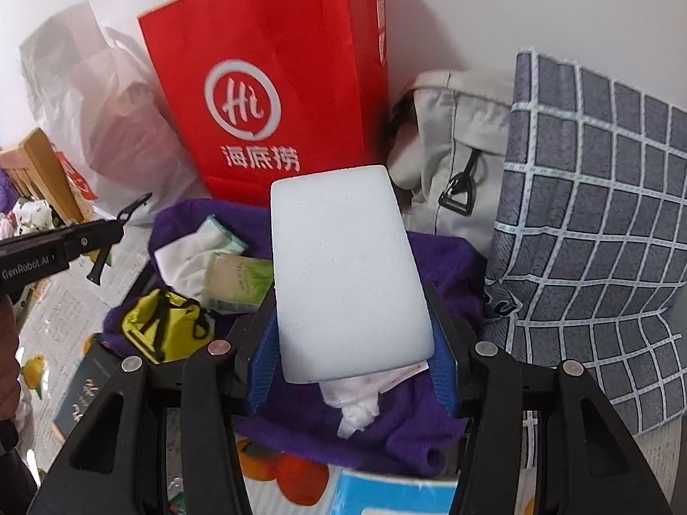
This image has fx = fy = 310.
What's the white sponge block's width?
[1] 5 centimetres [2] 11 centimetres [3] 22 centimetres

1

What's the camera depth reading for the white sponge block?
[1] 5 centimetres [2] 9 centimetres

2

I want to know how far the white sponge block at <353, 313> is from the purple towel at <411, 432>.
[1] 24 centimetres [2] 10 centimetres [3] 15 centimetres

3

